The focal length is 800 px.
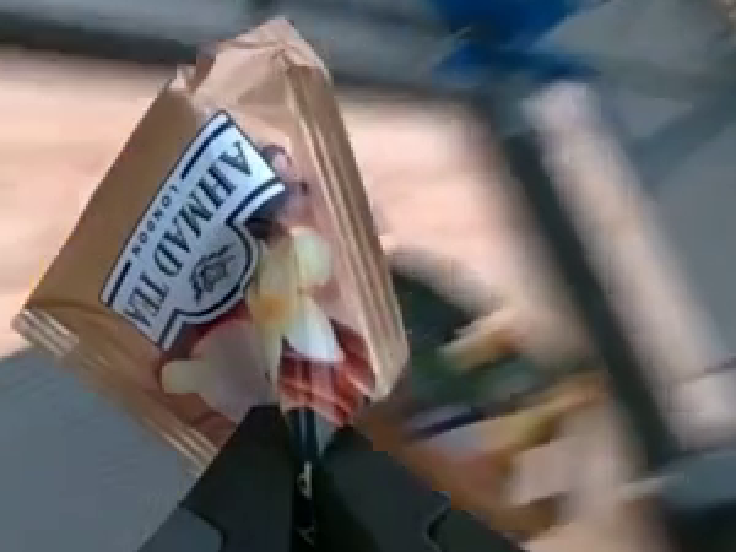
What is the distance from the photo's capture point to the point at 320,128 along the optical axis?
0.11m

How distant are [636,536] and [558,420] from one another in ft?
0.49

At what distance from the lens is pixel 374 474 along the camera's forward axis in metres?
0.08

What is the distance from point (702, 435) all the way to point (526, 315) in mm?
174

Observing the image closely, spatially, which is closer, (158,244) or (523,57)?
(158,244)

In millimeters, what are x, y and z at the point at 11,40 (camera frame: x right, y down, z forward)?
(-179, -119, 378)

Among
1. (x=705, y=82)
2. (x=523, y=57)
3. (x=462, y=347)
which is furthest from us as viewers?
(x=705, y=82)

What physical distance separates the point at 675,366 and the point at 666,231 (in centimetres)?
239.2

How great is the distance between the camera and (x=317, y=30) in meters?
2.17

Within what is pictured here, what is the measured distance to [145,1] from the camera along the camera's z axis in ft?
5.79

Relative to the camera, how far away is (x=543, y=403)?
1.484 ft

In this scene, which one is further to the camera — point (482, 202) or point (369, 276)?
point (482, 202)

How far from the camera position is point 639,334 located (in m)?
0.65

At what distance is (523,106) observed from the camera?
0.68 metres

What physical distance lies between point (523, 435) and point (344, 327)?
1.170 ft

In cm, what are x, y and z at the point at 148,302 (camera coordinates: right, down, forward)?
(-3.0, 0.4, 10.6)

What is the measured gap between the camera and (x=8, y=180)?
0.35 metres

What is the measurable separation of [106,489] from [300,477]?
260 millimetres

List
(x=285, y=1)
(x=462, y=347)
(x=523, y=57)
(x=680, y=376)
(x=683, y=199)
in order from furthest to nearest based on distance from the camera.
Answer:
(x=683, y=199) → (x=523, y=57) → (x=285, y=1) → (x=680, y=376) → (x=462, y=347)

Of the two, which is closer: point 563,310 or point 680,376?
point 563,310

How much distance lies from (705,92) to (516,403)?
3719mm

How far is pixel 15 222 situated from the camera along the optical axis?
0.34m

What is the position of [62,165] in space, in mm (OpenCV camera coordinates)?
(-151, -55, 376)
